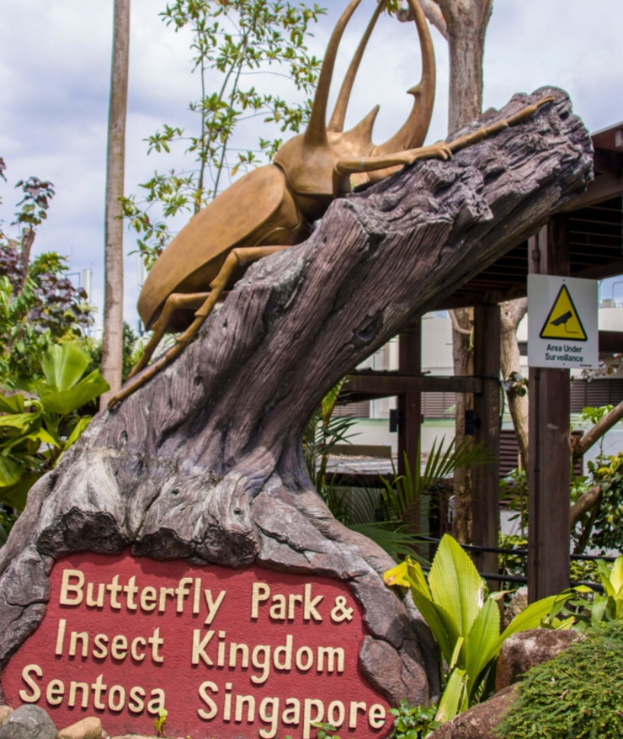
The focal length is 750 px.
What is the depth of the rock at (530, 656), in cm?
318.9
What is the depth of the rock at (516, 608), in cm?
648.4
